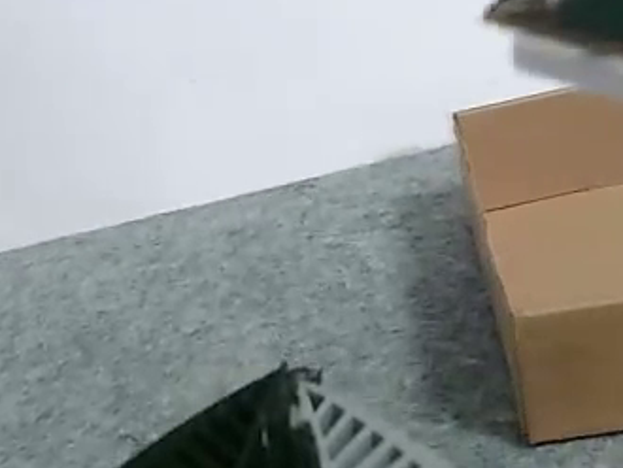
Q: How far away does point (272,51) sit from the point where this was shot in inches?
A: 16.8 inches
Q: For the log: distance between point (110,117) and point (355,285) in inches?
A: 6.5 inches
Q: Roughly how far is point (272,51) from point (252,251) in the actual scene in inches?
A: 4.0 inches
Q: I want to know how far point (372,291) is from the camera. (in inches)
A: 14.0 inches
